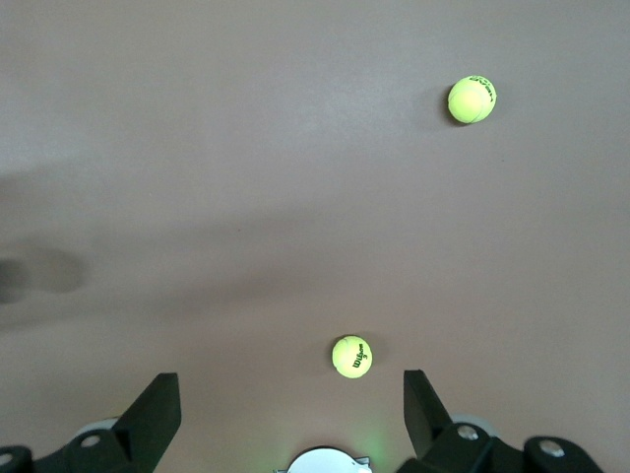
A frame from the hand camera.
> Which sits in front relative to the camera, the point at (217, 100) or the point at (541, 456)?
point at (541, 456)
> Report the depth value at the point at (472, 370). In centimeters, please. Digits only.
70.5
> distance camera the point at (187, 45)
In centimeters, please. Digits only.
56.8
